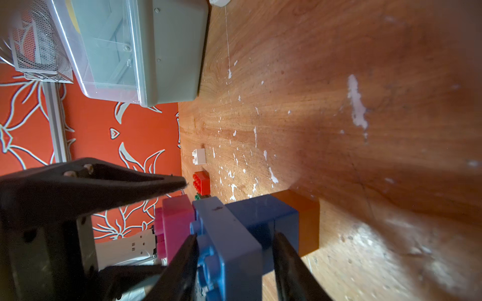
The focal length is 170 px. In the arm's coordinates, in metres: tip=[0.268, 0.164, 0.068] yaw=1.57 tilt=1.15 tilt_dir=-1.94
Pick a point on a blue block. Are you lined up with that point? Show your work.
Blue block: pixel (230, 261)
Spot straight below the gripper: (260, 235)
Offset right in the image: about 0.021 m (measured in the arm's xy plane; from this camera angle, the point appears left of the landing spot)
Offset up in the image: about 0.010 m (measured in the arm's xy plane; from this camera angle, the point appears below the landing spot)
Image right, in the arm's axes = (cos(yaw), sin(yaw)) = (cos(1.57), sin(1.57)) = (0.001, 1.000)
Image up, in the arm's axes = (-sin(yaw), cos(yaw)) = (-1.000, 0.001)
Move = offset right * image right + offset up * image up = 0.021 * (0.001, 1.000) + 0.010 * (-1.000, 0.001) = (-0.010, 0.021) m
Goal = tip + move = (0.268, 0.164) + (-0.010, 0.021) = (0.258, 0.185) m
Distance to move = sqrt((-0.010)^2 + 0.021^2) = 0.023 m
Lined up (within 0.02 m)? 0.023 >= 0.02, so no
